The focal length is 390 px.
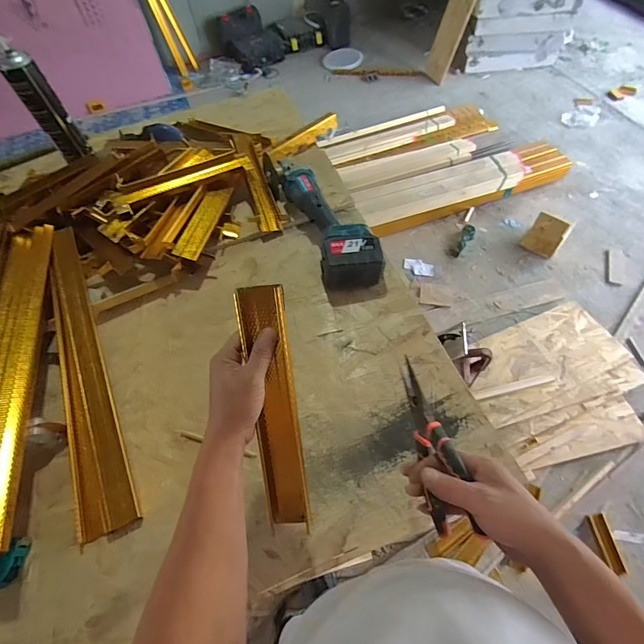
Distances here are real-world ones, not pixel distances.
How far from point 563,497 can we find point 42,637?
1.403 m

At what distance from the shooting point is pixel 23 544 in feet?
1.835

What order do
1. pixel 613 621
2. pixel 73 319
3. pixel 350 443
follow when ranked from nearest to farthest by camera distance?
pixel 613 621
pixel 350 443
pixel 73 319

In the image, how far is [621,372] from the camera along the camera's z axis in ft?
4.760

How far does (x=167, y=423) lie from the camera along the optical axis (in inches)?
26.14

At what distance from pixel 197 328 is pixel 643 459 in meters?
1.530

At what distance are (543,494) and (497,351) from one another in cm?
52.0

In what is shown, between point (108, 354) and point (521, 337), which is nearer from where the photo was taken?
point (108, 354)

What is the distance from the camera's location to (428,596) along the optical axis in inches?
12.29

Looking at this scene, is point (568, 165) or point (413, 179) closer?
point (413, 179)

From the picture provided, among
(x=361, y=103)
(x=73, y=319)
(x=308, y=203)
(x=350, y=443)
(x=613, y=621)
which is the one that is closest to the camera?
(x=613, y=621)

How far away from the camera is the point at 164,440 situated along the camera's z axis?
2.116ft

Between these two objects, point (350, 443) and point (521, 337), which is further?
point (521, 337)

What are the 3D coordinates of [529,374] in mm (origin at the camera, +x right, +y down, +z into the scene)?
(794, 201, 1478)

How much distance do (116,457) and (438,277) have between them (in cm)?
152.5

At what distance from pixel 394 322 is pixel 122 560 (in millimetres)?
574

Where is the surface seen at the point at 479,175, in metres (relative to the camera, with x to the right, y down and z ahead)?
(0.773, -0.721, 1.902)

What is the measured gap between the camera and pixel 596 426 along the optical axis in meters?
1.362

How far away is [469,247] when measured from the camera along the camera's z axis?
6.149ft

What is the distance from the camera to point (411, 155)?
7.238 ft

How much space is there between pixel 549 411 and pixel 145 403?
1352mm

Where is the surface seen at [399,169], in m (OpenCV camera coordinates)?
(0.432, -0.847, 2.147)

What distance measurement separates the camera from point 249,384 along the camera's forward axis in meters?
0.392
